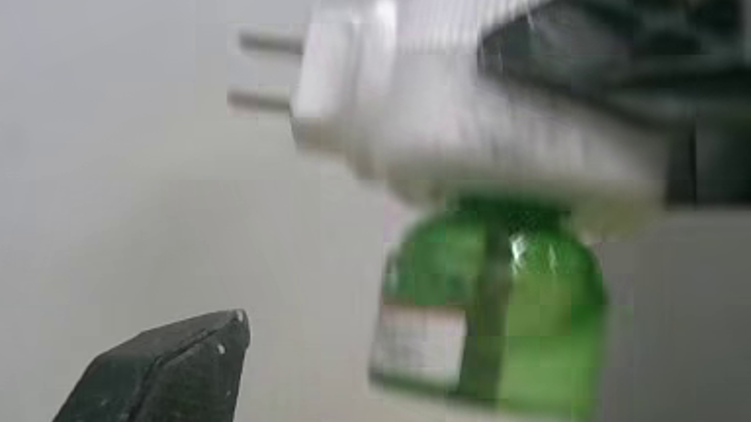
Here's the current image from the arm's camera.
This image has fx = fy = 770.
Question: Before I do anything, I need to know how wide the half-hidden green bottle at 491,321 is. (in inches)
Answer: Somewhere near 1.5 in.

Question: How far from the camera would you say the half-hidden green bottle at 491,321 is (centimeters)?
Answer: Roughly 11.9 cm from the viewpoint.

